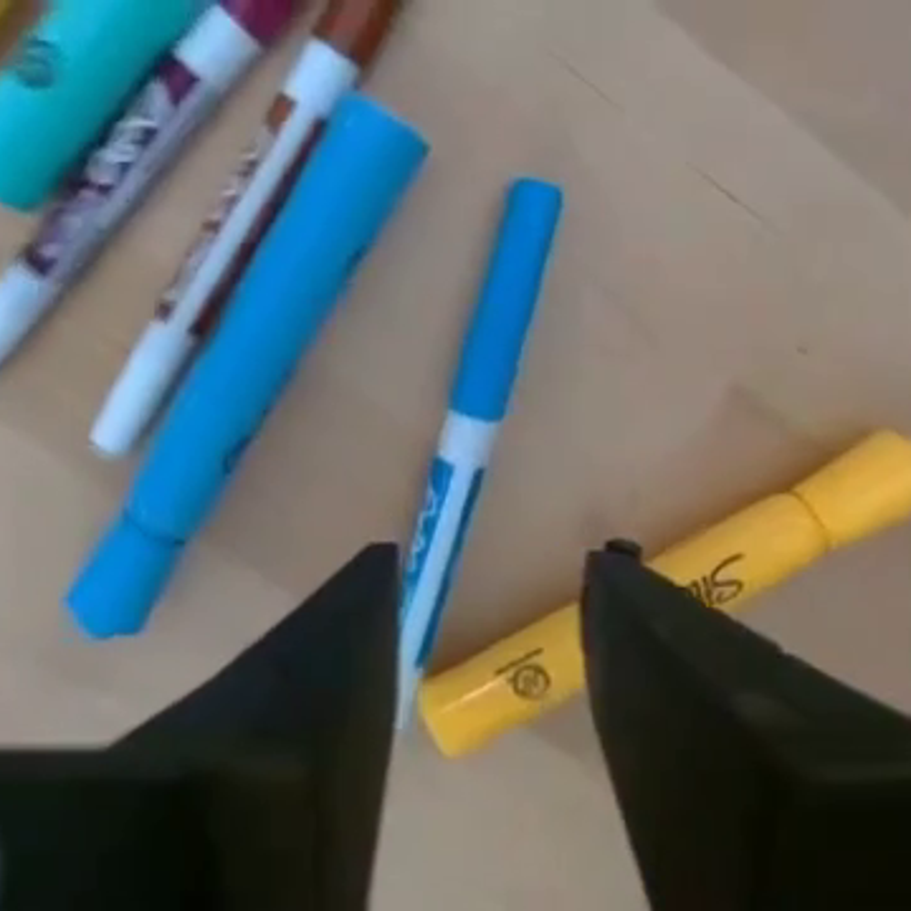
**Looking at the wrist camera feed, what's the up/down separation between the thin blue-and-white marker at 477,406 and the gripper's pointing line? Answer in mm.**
6 millimeters up

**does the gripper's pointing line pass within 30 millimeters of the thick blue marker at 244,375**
no

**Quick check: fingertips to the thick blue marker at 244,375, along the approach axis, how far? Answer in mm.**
about 61 millimeters

